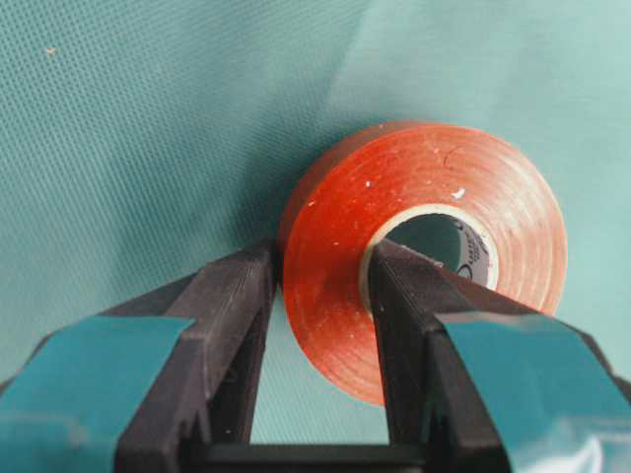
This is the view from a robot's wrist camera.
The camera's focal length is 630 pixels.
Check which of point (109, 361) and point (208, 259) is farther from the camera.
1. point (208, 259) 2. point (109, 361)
1

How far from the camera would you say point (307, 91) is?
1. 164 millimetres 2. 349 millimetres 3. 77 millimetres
1

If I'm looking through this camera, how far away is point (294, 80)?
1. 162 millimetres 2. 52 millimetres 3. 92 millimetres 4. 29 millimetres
1

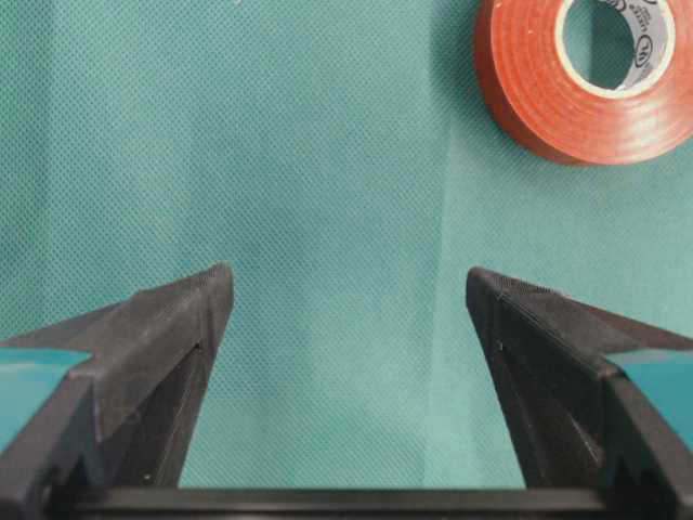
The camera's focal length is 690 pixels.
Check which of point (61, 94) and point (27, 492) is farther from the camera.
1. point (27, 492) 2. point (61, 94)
2

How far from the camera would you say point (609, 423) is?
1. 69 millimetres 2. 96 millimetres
2

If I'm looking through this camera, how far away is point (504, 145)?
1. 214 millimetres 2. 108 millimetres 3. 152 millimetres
1

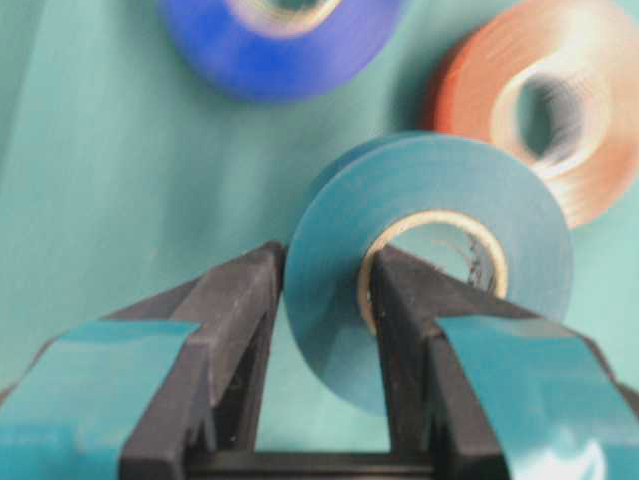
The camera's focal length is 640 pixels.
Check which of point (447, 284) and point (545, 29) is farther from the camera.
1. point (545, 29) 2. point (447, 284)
1

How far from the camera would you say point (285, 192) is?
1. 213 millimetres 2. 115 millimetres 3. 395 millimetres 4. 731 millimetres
1

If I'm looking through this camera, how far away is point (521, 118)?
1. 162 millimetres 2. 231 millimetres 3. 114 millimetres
2

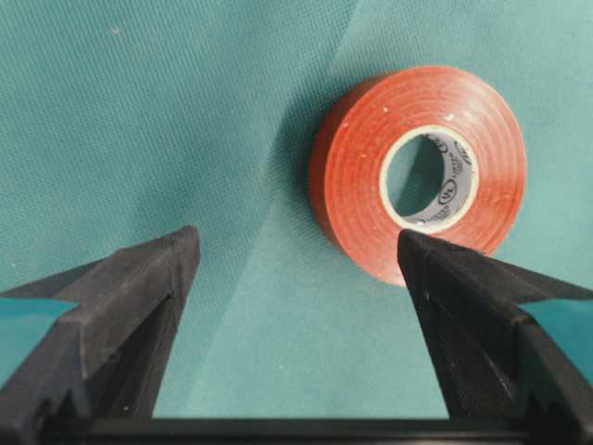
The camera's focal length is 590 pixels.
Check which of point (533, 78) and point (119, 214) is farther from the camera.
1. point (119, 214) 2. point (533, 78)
2

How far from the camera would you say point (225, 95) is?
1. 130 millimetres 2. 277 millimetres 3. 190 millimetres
3

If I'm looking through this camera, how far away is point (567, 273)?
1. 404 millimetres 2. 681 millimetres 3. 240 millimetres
3

